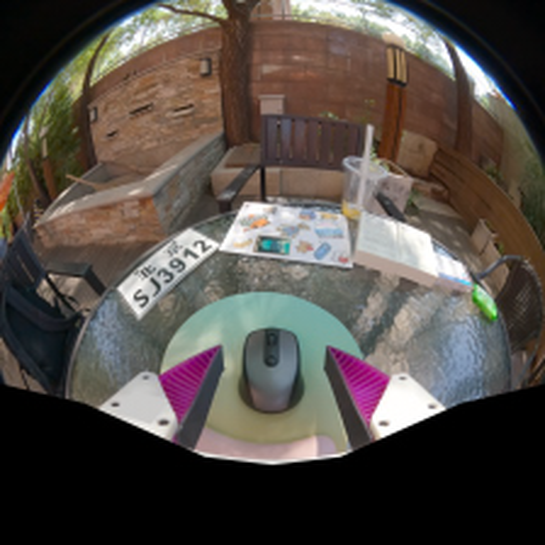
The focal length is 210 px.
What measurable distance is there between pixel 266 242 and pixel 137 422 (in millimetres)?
318

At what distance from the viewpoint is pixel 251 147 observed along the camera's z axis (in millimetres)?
2366

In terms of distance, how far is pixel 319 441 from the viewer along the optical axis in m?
0.145

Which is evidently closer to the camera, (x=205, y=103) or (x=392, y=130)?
(x=392, y=130)

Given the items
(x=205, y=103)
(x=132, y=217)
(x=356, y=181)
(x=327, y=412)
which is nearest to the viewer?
(x=327, y=412)

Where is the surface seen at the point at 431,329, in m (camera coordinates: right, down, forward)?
(0.228, 0.083, 0.232)

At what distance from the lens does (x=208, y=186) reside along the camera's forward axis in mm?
2151

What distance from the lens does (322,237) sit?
0.359 metres

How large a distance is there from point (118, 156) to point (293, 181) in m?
3.163

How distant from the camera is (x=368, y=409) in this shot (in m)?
0.071

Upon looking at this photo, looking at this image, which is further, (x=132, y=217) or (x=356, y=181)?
(x=132, y=217)

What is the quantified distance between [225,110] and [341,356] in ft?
9.852

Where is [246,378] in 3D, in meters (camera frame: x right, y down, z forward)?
(-0.024, 0.097, 0.176)

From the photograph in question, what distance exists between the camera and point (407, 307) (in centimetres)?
26.0

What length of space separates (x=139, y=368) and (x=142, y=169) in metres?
3.709

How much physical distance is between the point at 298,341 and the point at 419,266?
23.4cm

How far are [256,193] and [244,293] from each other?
1868 millimetres

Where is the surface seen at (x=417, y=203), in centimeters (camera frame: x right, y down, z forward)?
(177.8, -84.5, 207.1)

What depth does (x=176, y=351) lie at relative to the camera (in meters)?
0.219

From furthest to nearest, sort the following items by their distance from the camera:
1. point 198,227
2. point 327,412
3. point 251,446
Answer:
point 198,227 > point 327,412 > point 251,446

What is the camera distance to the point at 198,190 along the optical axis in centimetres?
193.0

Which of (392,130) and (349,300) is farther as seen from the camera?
(392,130)

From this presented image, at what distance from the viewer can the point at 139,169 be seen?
2.724 meters
